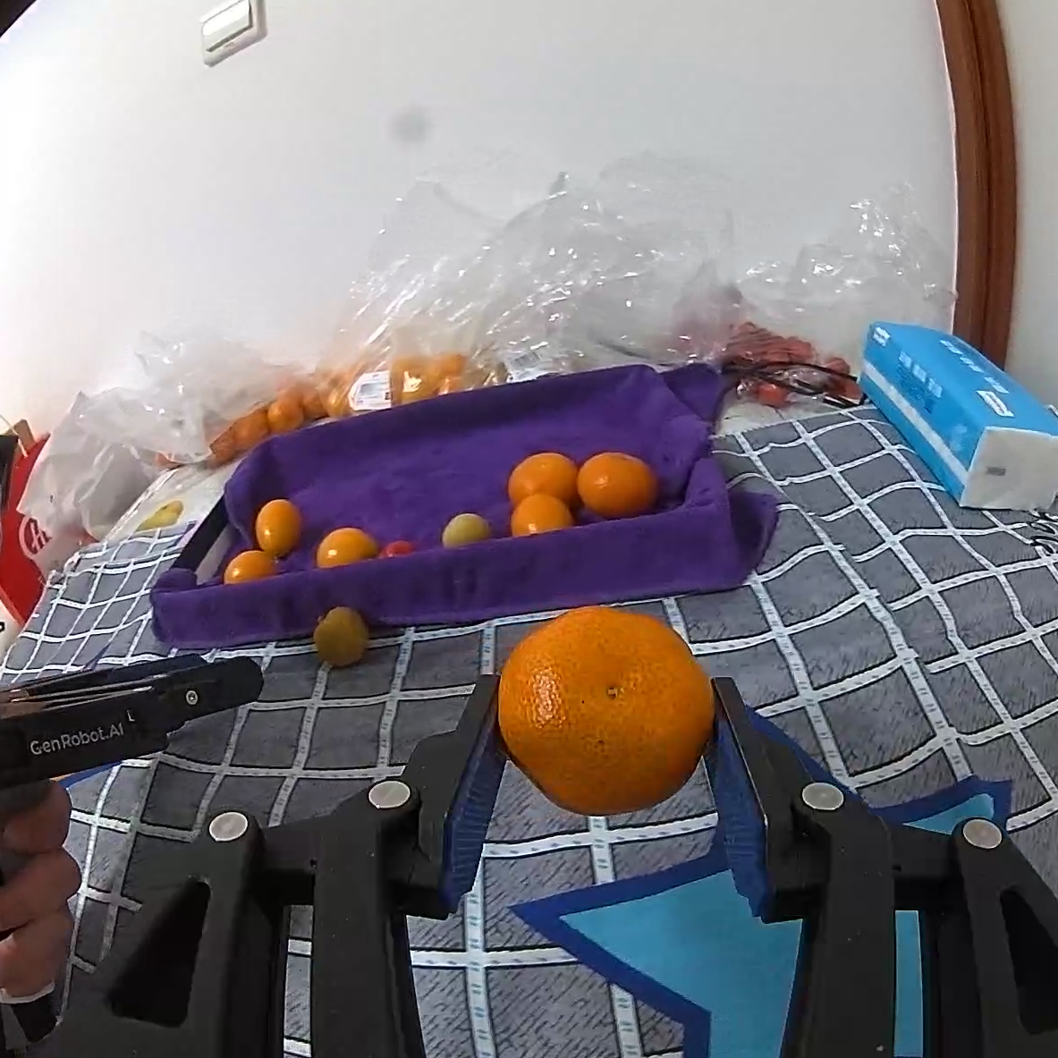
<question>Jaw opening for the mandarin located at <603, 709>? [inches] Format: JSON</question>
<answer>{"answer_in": 1.6}</answer>
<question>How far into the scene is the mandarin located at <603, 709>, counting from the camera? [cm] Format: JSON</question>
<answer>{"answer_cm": 9.6}</answer>
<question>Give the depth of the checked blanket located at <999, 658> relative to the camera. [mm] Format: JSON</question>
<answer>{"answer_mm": 187}</answer>
